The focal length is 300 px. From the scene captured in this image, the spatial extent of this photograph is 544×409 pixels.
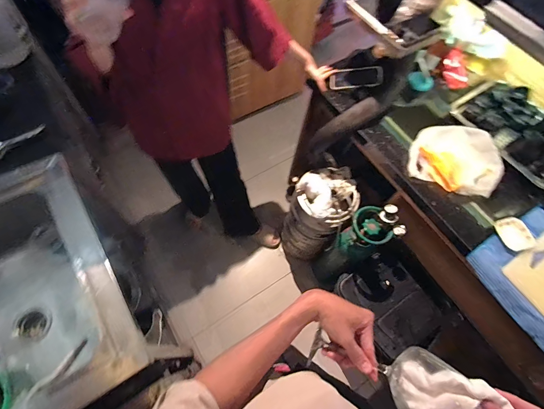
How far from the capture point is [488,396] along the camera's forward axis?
42.5 centimetres

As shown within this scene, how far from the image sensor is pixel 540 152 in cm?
93.6

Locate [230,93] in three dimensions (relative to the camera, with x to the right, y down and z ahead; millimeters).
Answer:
(-240, -633, 1709)

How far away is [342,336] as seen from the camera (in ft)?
1.489

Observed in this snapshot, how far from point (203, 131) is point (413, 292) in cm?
97.5

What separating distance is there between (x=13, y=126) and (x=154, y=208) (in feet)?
2.936

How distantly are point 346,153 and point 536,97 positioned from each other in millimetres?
651

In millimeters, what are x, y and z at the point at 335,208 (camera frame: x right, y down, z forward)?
(233, 15, 1129)

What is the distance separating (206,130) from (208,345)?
99.7 cm

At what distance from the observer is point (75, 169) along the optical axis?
3.667ft

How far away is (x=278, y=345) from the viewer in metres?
0.445

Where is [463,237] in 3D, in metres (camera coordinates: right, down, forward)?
(0.546, 0.092, 0.880)

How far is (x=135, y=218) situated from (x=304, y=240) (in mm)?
1014

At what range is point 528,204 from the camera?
0.970 m

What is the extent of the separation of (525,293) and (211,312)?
1214 mm

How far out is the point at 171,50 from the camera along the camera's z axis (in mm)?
785

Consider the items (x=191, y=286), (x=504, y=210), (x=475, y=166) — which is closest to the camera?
(x=475, y=166)

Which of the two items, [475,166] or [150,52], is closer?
[150,52]

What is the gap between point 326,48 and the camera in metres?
2.096

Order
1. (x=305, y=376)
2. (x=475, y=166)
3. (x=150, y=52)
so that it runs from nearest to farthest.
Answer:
(x=305, y=376)
(x=150, y=52)
(x=475, y=166)

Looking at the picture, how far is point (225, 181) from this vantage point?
1397 mm

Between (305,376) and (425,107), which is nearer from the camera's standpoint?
(305,376)

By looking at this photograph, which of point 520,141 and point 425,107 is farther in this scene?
point 425,107
